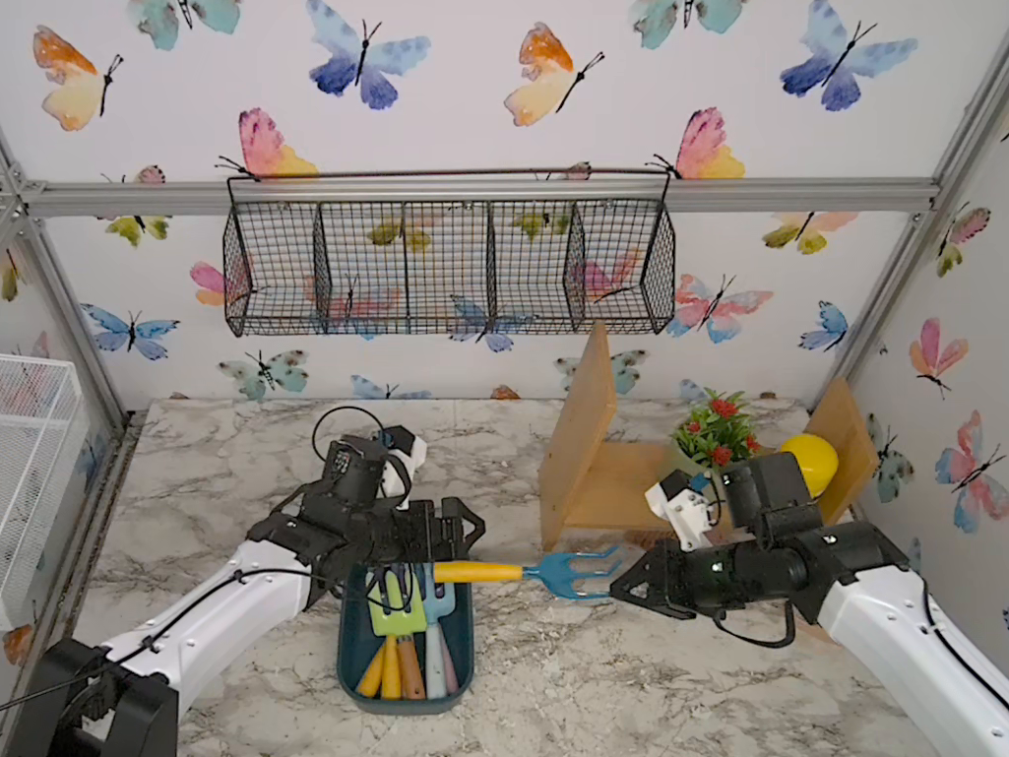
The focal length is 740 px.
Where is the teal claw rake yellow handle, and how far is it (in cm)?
(391, 653), 91.9 cm
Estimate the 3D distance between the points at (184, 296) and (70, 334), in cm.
17.9
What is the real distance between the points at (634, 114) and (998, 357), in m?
0.561
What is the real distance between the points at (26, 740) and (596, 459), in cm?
64.6
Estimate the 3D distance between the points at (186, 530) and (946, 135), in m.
1.123
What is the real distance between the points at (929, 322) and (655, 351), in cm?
36.9
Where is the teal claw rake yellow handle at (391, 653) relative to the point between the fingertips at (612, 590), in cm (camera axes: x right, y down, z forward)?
-24.6, 9.5, 11.9
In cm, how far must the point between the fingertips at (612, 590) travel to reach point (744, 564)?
16.6
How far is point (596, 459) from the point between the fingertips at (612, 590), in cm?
16.9
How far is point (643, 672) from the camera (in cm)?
94.3
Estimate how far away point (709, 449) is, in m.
0.923
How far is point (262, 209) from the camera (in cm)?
94.3
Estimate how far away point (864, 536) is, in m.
0.578
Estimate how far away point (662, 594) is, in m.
0.691
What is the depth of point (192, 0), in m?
0.805
